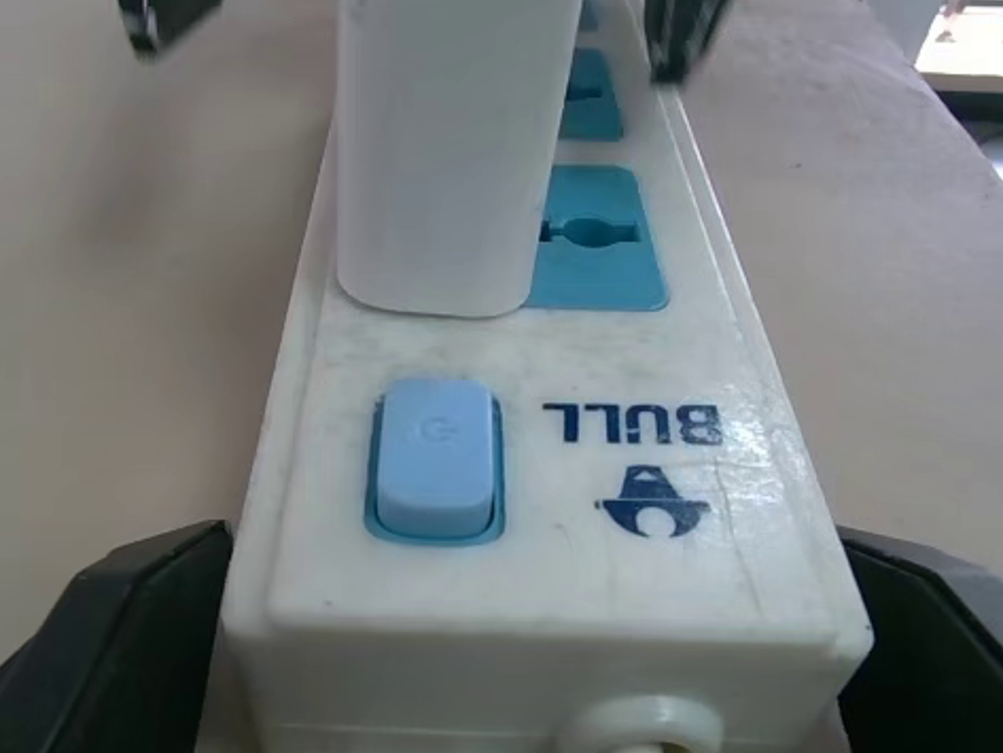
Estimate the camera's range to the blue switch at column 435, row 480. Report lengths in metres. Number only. 0.077
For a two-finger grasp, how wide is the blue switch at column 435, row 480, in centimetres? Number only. 1.2
